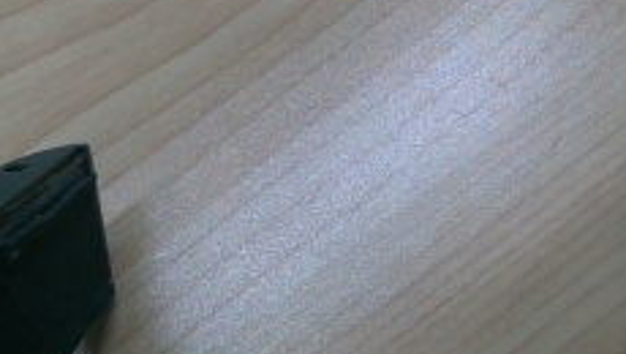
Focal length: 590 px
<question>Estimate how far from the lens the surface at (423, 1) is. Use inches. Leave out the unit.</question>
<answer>4.7</answer>
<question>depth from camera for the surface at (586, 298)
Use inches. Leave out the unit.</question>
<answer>3.8</answer>
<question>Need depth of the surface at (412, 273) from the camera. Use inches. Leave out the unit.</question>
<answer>3.9</answer>
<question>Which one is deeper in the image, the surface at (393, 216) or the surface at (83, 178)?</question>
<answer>surface at (393, 216)</answer>
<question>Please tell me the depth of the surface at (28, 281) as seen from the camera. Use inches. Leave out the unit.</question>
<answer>2.8</answer>
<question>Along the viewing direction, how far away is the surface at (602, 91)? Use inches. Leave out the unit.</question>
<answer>4.3</answer>
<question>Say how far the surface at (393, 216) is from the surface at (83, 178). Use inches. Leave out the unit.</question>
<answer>2.0</answer>
